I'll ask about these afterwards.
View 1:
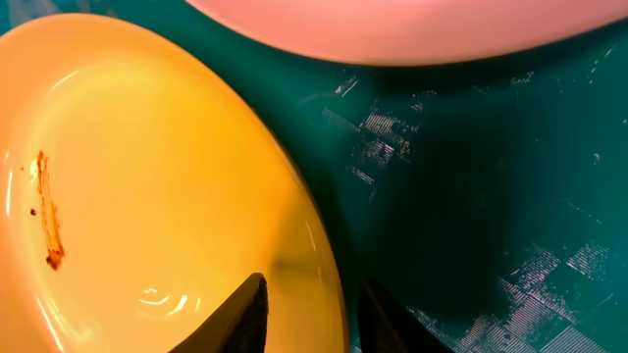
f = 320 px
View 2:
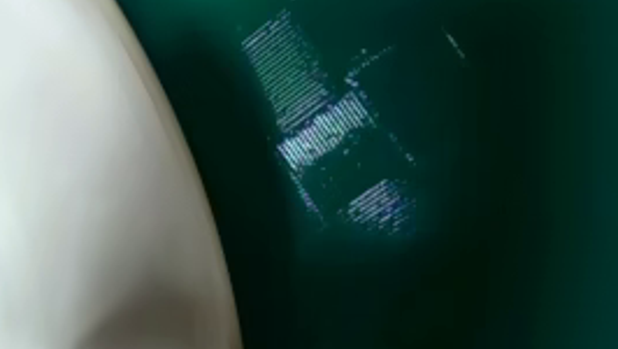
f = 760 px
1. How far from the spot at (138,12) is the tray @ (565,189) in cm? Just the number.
5.8
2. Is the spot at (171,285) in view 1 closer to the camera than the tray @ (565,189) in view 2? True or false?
False
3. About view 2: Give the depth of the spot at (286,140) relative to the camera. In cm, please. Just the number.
10.0
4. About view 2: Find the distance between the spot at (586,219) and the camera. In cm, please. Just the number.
9.6
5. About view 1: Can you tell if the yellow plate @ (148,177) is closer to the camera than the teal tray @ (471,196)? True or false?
False
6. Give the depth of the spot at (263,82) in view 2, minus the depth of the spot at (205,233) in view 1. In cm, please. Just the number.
-2.1
